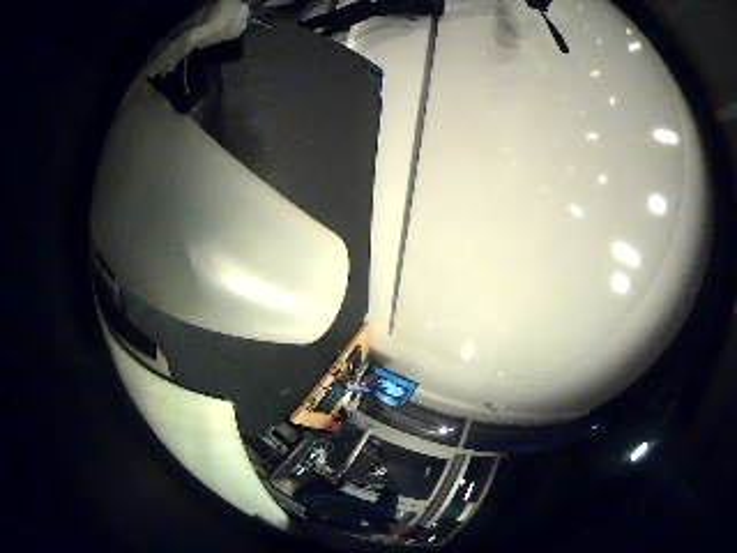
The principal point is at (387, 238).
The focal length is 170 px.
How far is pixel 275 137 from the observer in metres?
0.245

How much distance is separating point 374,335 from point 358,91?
1.354 m

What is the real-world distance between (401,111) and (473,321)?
946 mm

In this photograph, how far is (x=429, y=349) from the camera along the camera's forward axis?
0.989 meters

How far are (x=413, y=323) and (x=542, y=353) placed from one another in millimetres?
824

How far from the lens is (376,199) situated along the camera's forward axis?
685 mm

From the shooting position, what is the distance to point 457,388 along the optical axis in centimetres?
115.1

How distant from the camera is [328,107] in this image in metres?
0.326

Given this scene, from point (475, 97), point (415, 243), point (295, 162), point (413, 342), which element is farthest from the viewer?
point (413, 342)

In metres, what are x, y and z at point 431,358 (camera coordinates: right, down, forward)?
(0.194, 0.840, 1.028)

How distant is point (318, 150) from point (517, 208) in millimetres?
609

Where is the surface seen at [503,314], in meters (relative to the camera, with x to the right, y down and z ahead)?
(0.464, 0.366, 0.696)

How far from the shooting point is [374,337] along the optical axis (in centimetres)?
115.1

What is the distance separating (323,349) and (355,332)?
366mm

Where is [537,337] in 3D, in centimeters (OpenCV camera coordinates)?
(70.7, 53.5, 67.4)

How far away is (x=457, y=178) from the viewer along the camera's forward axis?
547 millimetres

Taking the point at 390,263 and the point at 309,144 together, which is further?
the point at 390,263

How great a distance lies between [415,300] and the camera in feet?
2.768

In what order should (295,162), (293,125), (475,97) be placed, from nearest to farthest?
(293,125) → (295,162) → (475,97)

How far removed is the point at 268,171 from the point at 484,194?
1.941 feet

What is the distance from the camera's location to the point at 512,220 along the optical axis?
53.5cm

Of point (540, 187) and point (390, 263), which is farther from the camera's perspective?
point (390, 263)

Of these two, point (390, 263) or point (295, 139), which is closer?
point (295, 139)
